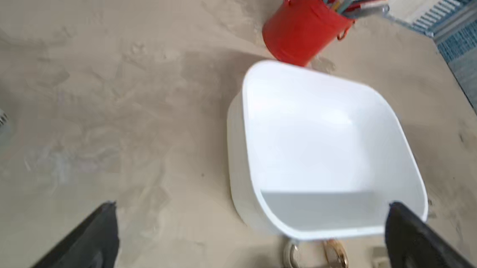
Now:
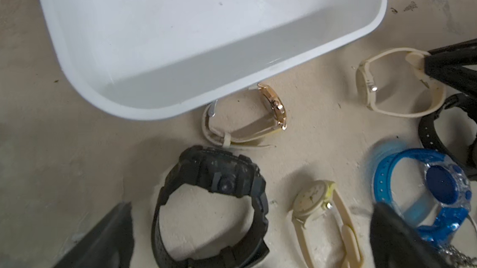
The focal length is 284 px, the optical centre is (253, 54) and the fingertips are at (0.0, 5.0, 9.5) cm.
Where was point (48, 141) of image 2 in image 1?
[189, 218]
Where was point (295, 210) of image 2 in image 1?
out of view
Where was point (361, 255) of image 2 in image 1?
out of view
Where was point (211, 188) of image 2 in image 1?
out of view
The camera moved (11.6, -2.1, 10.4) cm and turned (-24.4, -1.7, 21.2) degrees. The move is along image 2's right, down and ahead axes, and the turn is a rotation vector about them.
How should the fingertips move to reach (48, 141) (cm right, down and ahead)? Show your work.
Same point in image 1: (189, 218)
Lens distortion: small
Without the rotation = (189, 218) rotated by (24.4, 1.7, -21.2) degrees = (240, 92)
Parallax in x = 240 - 48 = 192 px
Pixels from centre = 240 - 253 = -13 px
Depth = (focal length * move right - pixels from centre * move ahead) / parallax = (284 * 11.6 - (-13) * 10.4) / 192 = (3294.4 - (-135.2)) / 192 = 3429.6 / 192 = 17.9 cm
Right of the camera ≈ -13.0 cm
Down from the camera ≈ 5.2 cm
From the fingertips = (right, down, depth) - fingertips = (-13.0, 5.2, 17.9) - (0.0, 5.0, 9.5) = (-13.0, 0.2, 8.4) cm
Between the fingers? no
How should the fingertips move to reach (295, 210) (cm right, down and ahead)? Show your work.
Same point in image 1: out of view, so can't triangulate
Depth by eye ≈ 20.3 cm
Right of the camera ≈ 3.0 cm
Down from the camera ≈ 10.5 cm
From the fingertips = (right, down, depth) - fingertips = (3.0, 10.5, 20.3) - (0.0, 5.0, 9.5) = (3.0, 5.5, 10.8) cm
Between the fingers? no
